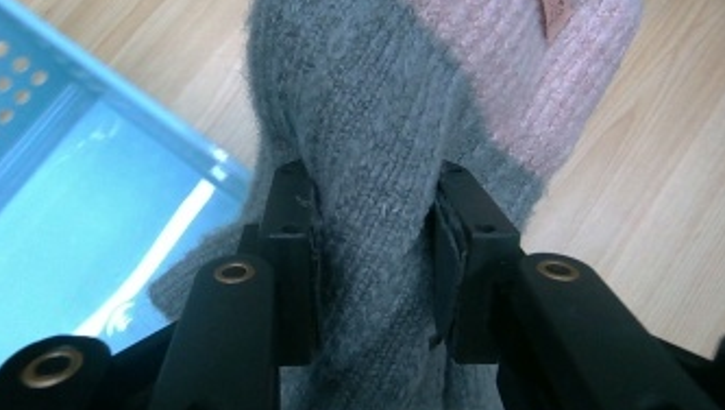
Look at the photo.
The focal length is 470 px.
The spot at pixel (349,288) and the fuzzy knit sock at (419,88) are 1.6 inches apart.
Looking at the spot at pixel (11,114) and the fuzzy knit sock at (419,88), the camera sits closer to the fuzzy knit sock at (419,88).
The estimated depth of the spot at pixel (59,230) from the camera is 10.8 inches.
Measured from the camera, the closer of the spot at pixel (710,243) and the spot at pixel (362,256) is the spot at pixel (362,256).
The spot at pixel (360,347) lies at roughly 3.7 inches from the camera.
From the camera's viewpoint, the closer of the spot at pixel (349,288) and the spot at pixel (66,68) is the spot at pixel (349,288).
